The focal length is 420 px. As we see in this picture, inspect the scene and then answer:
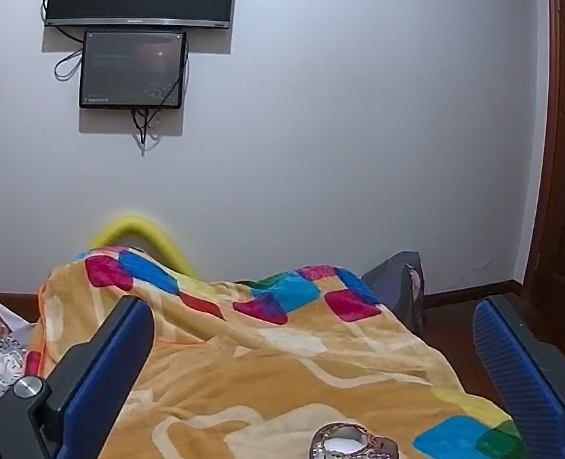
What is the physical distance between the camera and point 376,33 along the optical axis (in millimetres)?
1625

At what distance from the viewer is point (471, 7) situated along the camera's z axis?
1697 millimetres

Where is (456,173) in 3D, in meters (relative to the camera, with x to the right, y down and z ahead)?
(0.856, -0.267, 1.915)

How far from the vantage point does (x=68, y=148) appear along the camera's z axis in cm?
144.6

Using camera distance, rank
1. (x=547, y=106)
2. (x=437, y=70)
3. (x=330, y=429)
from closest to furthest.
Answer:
(x=330, y=429)
(x=437, y=70)
(x=547, y=106)

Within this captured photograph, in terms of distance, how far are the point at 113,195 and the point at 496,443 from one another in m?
1.504

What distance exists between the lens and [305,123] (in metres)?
1.659

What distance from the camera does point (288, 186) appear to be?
1714mm

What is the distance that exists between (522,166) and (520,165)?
18 mm

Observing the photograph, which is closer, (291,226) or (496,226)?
(291,226)

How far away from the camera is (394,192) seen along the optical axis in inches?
72.85

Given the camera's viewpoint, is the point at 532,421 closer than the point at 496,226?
Yes

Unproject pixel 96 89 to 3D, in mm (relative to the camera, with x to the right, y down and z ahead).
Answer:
(-684, -487, 1348)

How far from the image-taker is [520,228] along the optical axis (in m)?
2.147

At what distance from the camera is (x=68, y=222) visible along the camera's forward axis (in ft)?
4.984

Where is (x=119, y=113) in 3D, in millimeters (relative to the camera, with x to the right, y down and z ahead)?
(-628, -427, 1464)

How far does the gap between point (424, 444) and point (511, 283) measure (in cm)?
214.4

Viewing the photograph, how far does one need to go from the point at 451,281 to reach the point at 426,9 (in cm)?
139.4

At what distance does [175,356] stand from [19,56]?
1370mm

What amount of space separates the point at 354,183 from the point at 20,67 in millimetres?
1487

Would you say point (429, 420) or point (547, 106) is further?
point (547, 106)

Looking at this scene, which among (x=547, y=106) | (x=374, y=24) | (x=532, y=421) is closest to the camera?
(x=532, y=421)

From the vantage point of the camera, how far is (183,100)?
1514 millimetres
